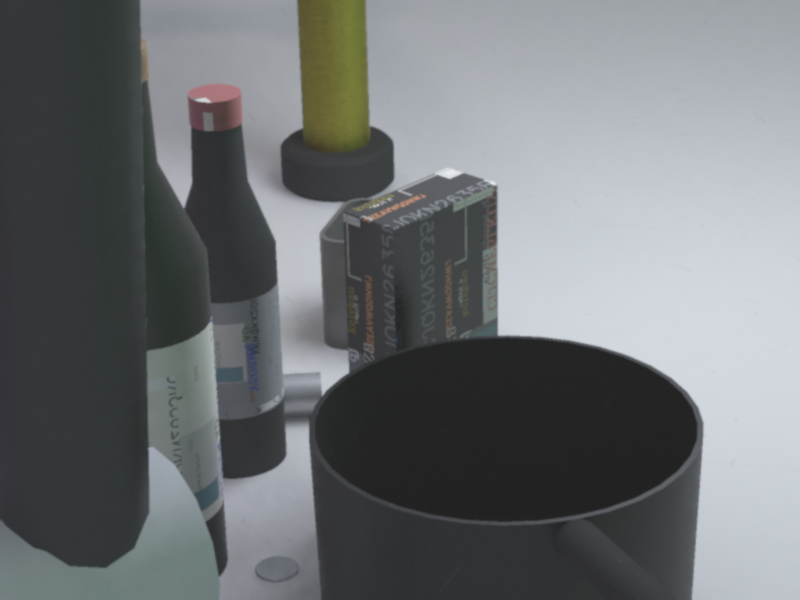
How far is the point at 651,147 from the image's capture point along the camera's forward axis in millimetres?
1759

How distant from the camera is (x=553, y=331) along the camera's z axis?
1.46 meters

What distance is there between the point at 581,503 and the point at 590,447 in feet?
0.12

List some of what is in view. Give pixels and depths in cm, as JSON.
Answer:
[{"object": "bottle", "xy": [237, 286], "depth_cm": 124.0}]

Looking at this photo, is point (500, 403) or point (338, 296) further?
point (338, 296)

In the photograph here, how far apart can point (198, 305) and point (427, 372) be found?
5.64 inches

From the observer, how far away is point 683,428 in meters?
1.14

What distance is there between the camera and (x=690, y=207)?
164.6 cm

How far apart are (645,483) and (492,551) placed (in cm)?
18.4

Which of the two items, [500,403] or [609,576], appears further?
[500,403]

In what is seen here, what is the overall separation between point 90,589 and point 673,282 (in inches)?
26.55

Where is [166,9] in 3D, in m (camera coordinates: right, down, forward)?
(-0.227, -0.282, 2.118)

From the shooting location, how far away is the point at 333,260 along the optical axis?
141.7 cm

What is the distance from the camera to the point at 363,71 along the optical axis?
5.434 feet

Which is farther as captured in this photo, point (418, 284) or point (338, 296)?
point (338, 296)

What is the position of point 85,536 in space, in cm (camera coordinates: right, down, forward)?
(-13.6, 10.2, 94.5)

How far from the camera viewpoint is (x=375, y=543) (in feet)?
3.45

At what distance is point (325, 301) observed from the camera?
143.5 cm
